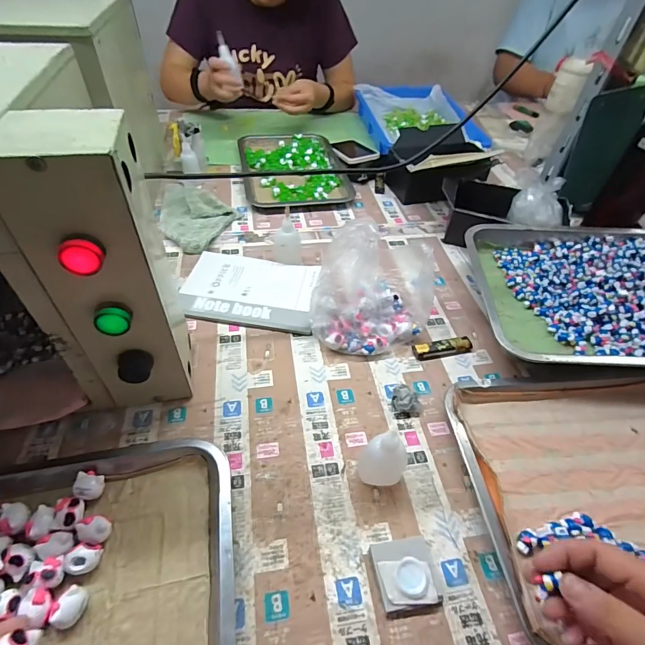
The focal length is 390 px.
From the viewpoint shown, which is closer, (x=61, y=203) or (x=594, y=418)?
(x=61, y=203)

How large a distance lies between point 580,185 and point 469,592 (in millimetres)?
643

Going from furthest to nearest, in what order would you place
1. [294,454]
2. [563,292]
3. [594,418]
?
[563,292], [594,418], [294,454]

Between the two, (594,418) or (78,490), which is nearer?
(78,490)

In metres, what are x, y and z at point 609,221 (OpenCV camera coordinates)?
(0.465, -0.164, 0.629)

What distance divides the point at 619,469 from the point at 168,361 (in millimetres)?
482

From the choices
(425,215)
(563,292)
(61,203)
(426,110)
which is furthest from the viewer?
(426,110)

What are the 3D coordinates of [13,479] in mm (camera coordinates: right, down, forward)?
(-290, 147, 364)

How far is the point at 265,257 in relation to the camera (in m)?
0.623

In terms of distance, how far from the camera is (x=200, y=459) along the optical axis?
1.239ft

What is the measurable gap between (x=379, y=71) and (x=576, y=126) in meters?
1.675

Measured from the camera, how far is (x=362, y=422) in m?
0.434

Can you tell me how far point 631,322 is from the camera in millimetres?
498

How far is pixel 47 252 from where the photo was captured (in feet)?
0.942

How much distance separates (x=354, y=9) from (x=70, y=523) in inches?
90.85

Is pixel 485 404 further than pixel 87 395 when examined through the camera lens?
Yes

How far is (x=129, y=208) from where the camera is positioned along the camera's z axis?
0.273 meters

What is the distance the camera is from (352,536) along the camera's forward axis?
35.2 cm

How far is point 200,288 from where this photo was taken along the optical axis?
0.558m

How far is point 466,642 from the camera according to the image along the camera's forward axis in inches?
12.08

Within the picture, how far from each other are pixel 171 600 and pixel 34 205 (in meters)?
0.313

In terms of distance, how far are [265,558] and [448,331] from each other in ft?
1.171

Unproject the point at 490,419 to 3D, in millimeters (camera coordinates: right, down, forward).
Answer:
(190, 110, 441)
